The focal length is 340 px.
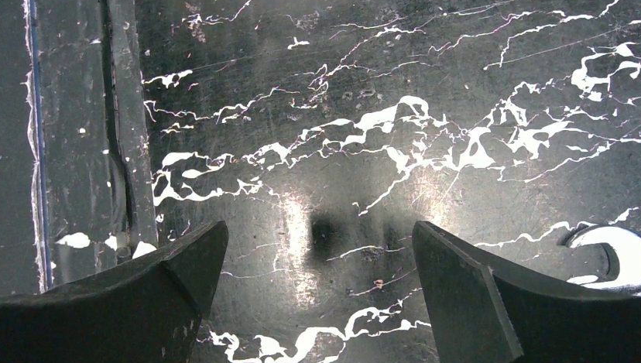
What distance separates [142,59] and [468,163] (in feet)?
0.87

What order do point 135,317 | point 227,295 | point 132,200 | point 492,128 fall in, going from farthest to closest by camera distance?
point 132,200 → point 227,295 → point 492,128 → point 135,317

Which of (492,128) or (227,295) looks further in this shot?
(227,295)

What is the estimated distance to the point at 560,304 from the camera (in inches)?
2.21

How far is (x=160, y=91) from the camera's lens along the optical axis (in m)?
0.27

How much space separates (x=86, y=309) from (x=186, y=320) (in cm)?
4.9

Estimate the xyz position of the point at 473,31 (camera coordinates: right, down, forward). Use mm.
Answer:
(106, -104, 230)

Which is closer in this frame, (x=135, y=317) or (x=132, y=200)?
(x=135, y=317)

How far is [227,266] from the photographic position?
0.815 ft

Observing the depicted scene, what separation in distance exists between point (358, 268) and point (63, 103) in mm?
283

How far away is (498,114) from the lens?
22.3cm

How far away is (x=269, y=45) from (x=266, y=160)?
88 mm

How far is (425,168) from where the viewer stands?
0.751 ft

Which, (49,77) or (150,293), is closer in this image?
(150,293)

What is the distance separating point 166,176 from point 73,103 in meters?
0.11

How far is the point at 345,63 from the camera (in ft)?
0.80

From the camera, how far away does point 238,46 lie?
0.26 metres

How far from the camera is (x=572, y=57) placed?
218mm

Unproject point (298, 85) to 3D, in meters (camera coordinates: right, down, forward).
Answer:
(-0.016, -0.071, 0.249)

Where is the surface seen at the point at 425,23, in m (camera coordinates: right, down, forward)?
(0.074, -0.112, 0.236)

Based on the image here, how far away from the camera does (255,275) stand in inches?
9.62

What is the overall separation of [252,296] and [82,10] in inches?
11.20

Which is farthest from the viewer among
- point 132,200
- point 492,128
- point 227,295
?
point 132,200
